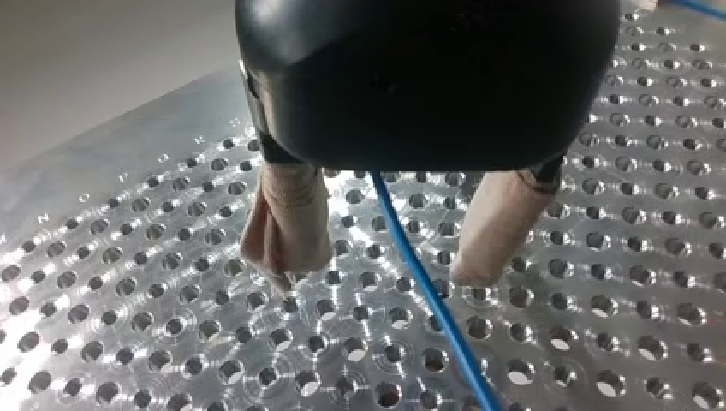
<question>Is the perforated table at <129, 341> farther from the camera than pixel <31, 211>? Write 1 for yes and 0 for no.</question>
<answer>0</answer>
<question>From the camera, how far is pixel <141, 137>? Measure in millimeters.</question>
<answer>I'd say 272 millimeters.</answer>
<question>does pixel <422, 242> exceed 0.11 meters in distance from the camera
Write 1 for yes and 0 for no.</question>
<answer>1</answer>
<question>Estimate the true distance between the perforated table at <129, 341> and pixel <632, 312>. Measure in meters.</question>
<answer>About 0.185 meters apart.</answer>
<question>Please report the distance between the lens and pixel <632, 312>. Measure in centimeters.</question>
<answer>The camera is 18.3 centimeters from pixel <632, 312>.</answer>
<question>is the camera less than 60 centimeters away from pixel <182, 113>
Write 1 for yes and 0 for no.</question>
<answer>1</answer>
